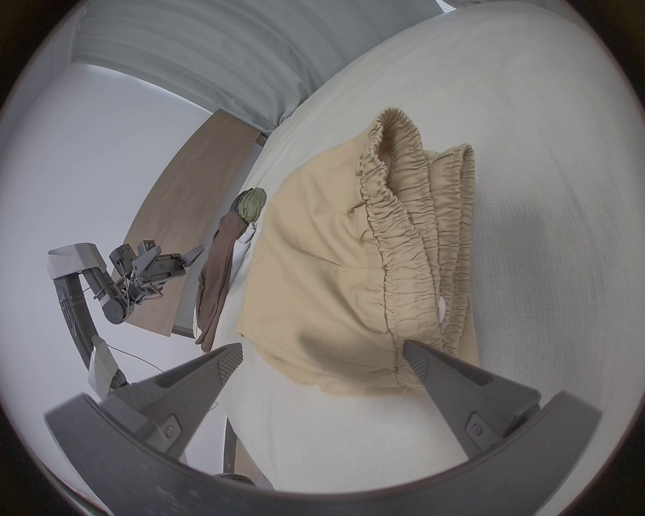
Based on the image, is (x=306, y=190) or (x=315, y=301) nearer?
(x=315, y=301)

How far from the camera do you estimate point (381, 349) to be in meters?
0.089

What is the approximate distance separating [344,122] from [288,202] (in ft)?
0.726

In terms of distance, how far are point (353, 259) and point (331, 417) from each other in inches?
4.84

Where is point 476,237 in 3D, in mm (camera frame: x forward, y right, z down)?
(82, 92, -13)

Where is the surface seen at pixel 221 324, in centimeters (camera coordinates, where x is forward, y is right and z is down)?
(37.5, -24.4, 16.1)

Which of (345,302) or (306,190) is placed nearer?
(345,302)

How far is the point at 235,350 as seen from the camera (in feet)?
0.279

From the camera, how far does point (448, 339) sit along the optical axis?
0.074 m

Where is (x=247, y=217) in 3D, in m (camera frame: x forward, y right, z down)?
(0.465, -0.211, -0.117)

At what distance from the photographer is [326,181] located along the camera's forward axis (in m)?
0.152

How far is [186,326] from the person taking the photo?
29.12 inches

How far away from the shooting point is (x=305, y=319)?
11.8cm

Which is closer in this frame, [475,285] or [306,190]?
[475,285]

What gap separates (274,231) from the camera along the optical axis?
7.57 inches

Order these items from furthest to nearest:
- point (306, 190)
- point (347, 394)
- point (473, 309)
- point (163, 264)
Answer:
point (163, 264)
point (306, 190)
point (347, 394)
point (473, 309)

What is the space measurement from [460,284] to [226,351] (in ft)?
0.430

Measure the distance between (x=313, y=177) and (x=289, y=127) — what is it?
2.654 ft

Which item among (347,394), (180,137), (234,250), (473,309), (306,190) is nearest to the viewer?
(473,309)

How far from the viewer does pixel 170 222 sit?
0.734 metres

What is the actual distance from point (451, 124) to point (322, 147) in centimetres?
23.9

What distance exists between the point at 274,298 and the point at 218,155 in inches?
48.43

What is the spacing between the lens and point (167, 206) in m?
0.728
